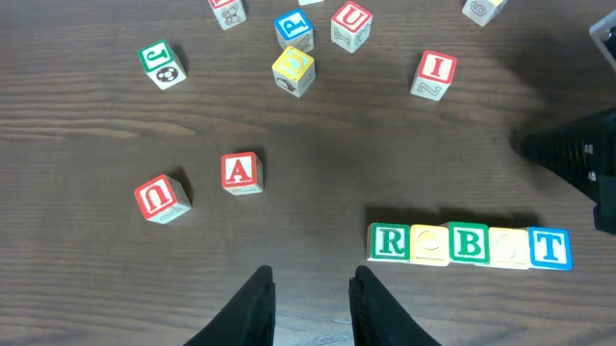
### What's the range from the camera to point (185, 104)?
Around 32.2 cm

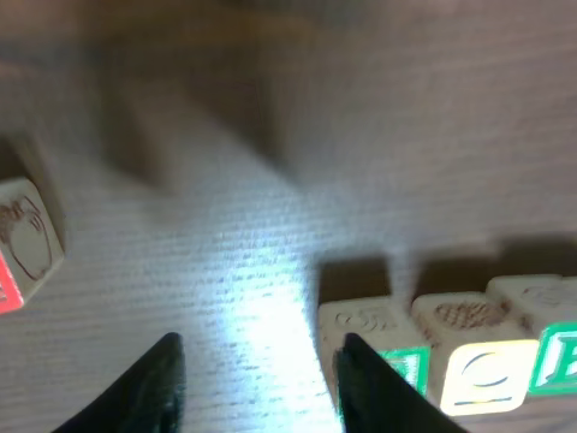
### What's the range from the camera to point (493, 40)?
Around 12.8 cm

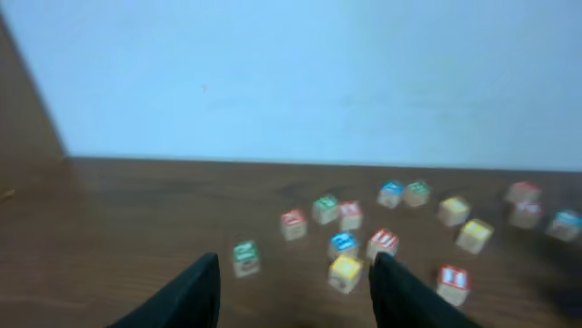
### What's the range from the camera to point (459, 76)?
Around 54.1 cm

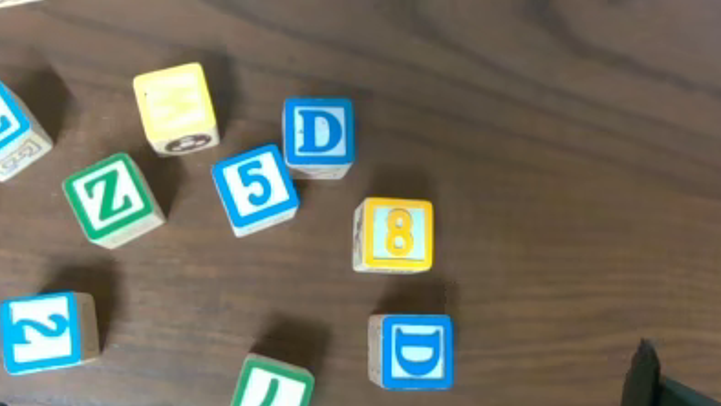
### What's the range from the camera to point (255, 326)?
Around 27.2 cm

